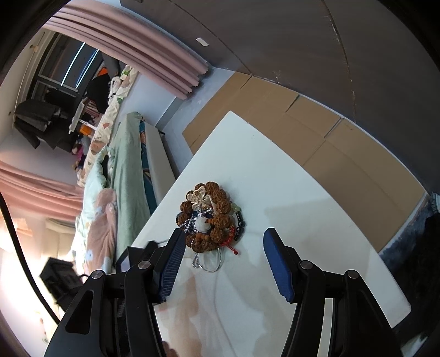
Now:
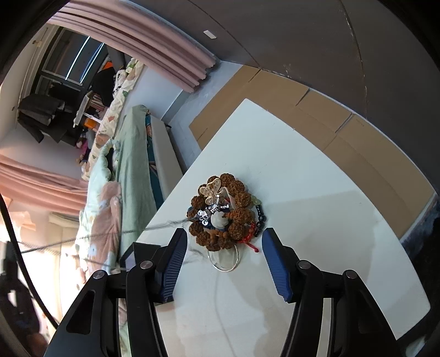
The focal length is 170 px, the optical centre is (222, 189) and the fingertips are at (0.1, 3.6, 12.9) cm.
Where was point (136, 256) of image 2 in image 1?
[130, 260]
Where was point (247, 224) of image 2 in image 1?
[228, 229]
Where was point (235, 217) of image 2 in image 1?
[215, 222]
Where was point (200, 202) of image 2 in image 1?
[188, 207]
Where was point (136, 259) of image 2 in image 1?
[130, 263]
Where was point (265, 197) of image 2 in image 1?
[244, 205]
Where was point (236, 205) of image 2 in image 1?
[217, 212]
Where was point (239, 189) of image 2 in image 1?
[220, 197]
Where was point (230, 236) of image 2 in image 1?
[210, 239]
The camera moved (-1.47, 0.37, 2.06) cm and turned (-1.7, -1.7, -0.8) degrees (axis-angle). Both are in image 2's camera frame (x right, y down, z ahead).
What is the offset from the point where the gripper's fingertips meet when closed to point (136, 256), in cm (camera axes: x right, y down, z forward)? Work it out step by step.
Same point in image 1: (130, 260)
Lens distortion: too large to triangulate
Depth ≈ 24.8 cm
Right of the camera ≈ -14.8 cm
Down from the camera ≈ 11.5 cm
From the fingertips = (right, down, depth) − fingertips = (-14.8, 11.5, 24.8) − (0.1, 3.6, 12.9) = (-14.9, 7.9, 11.9) cm
Would the fingertips close on that exact spot? no
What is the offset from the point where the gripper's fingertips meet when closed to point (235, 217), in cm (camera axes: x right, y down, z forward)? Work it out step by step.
Same point in image 1: (215, 222)
Lens distortion: small
With the camera's turn undone = (215, 222) rotated by (1.7, 1.7, 0.8) degrees = (220, 217)
Parallax in x = 220 − 235 = -15 px
Pixels from centre = 220 − 222 = -2 px
Depth = (focal length × move right − pixels from centre × move ahead) ÷ parallax = (170 × (-1.47) − (-2) × 2.06) ÷ (-15) = (-249.9 − (-4.12)) ÷ (-15) = -245.78 ÷ (-15) = 16.4 cm
Right of the camera = (x − centre x) × depth ÷ focal length = (235 − 222) × 16.4 ÷ 170 = 1.3 cm
Down from the camera = (y − centre y) × depth ÷ focal length = (217 − 189) × 16.4 ÷ 170 = 2.7 cm
From the fingertips = (right, down, depth) − fingertips = (1.3, 2.7, 16.4) − (0.1, 3.6, 12.9) = (1.2, -0.9, 3.5) cm
Would the fingertips close on that exact spot? no
